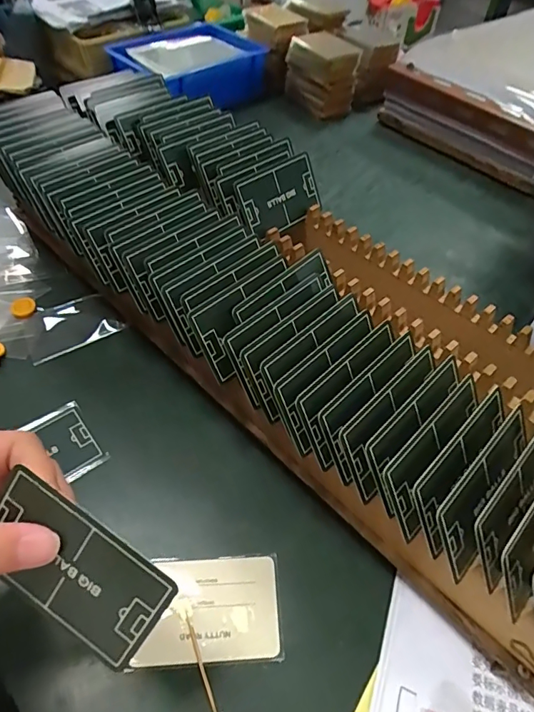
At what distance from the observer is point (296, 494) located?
1.051 ft

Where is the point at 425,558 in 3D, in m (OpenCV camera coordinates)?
(0.093, 0.120, 0.269)

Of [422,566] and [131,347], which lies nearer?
[422,566]

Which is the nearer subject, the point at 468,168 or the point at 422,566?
the point at 422,566

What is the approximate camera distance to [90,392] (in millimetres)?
366

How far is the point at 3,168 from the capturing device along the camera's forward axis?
0.414 metres

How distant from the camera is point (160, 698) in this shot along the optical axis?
0.247 metres

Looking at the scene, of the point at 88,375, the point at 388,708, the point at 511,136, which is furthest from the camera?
the point at 511,136

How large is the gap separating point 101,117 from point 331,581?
42.3 centimetres

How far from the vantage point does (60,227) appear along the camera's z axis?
1.203ft

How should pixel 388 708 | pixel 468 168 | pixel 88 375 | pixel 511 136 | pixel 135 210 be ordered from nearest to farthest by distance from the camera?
pixel 388 708 → pixel 135 210 → pixel 88 375 → pixel 511 136 → pixel 468 168

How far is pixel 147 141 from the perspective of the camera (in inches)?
16.27

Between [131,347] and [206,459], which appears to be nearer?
[206,459]

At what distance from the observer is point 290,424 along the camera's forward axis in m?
0.254

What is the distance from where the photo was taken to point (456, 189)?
1.889 ft

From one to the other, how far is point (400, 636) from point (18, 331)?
14.67 inches

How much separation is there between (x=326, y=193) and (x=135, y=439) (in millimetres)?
358

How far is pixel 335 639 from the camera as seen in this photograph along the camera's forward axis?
0.867 ft

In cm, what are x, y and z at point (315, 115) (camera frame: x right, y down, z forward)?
(7.1, -34.8, 66.2)

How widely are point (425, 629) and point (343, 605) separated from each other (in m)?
0.049

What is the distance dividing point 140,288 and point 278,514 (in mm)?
180

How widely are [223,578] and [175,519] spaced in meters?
0.050

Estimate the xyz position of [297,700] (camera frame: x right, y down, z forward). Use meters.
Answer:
(0.016, 0.186, 0.246)
